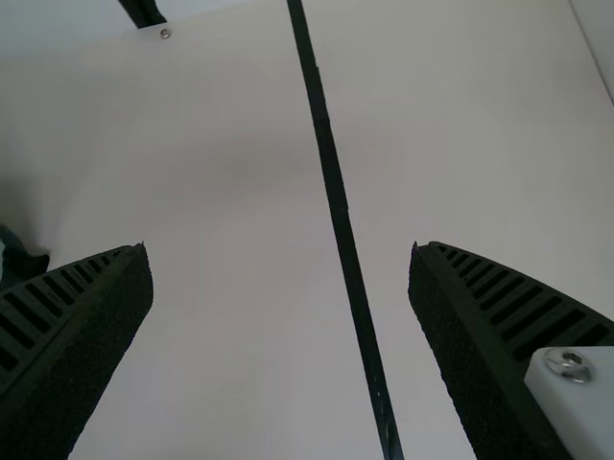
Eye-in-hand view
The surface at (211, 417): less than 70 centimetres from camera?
yes

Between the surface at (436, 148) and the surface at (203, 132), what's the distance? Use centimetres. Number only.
26.3

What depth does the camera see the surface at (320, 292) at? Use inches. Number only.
15.1

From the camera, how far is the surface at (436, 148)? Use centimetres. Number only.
40.8

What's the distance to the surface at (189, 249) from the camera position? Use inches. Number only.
16.0

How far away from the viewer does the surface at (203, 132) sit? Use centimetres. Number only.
43.7

